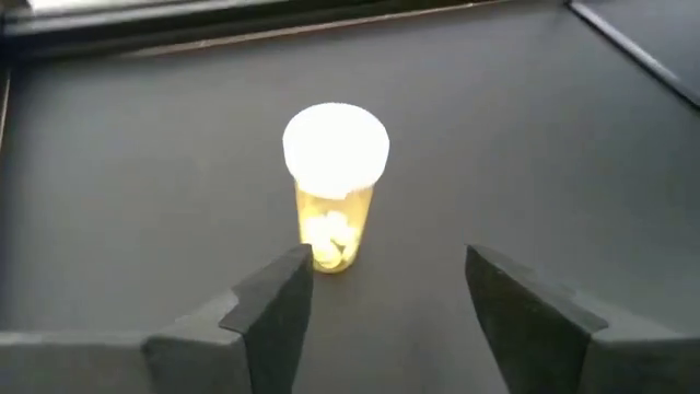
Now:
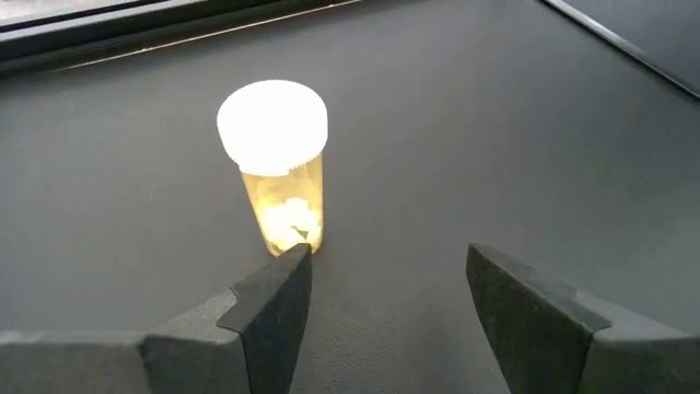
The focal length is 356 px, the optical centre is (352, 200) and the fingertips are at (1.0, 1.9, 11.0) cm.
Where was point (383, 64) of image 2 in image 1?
[436, 80]
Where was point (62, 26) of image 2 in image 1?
[119, 17]
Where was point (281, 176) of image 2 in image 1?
[338, 199]
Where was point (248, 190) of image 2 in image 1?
[299, 205]
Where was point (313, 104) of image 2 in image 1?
[377, 136]
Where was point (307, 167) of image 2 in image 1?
[360, 191]
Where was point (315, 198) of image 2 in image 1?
[358, 216]
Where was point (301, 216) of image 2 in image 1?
[345, 233]
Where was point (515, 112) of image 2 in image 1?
[555, 136]
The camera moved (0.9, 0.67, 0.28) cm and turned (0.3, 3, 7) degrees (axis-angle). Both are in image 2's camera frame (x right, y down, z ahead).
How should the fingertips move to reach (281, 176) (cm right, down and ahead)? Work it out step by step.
In image 1: (338, 199)
Lens distortion: small
Corrected for the turn = (338, 199) rotated by (-0.3, -3, -7) degrees = (319, 204)
Disparity in x = 319 − 281 = 38 px
Pixels from centre = 319 − 352 = -33 px
Depth = (focal length × move right − pixels from centre × move ahead) / disparity = (356 × 0.9 − (-33) × 0.28) / 38 = (320.4 − (-9.24)) / 38 = 329.64 / 38 = 8.7 cm
Right of the camera = (x − centre x) × depth / focal length = (281 − 352) × 8.7 / 356 = -1.7 cm
Down from the camera = (y − centre y) × depth / focal length = (176 − 200) × 8.7 / 356 = -0.6 cm
From the fingertips = (right, down, depth) − fingertips = (-1.7, -0.6, 8.7) − (1.0, 1.9, 11.0) = (-2.7, -2.5, -2.3) cm
Is that point where the fingertips would close? no
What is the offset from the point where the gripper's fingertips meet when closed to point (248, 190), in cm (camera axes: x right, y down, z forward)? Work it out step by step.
In image 1: (299, 205)
Lens distortion: small
Corrected for the turn = (299, 205) rotated by (-0.3, -3, -7) degrees = (281, 215)
Disparity in x = 281 − 248 = 33 px
Pixels from centre = 281 − 352 = -71 px
Depth = (focal length × move right − pixels from centre × move ahead) / disparity = (356 × 0.9 − (-71) × 0.28) / 33 = (320.4 − (-19.88)) / 33 = 340.28 / 33 = 10.3 cm
Right of the camera = (x − centre x) × depth / focal length = (248 − 352) × 10.3 / 356 = -3.0 cm
Down from the camera = (y − centre y) × depth / focal length = (190 − 200) × 10.3 / 356 = -0.3 cm
From the fingertips = (right, down, depth) − fingertips = (-3.0, -0.3, 10.3) − (1.0, 1.9, 11.0) = (-4.0, -2.2, -0.7) cm
Is that point where the fingertips would close? no
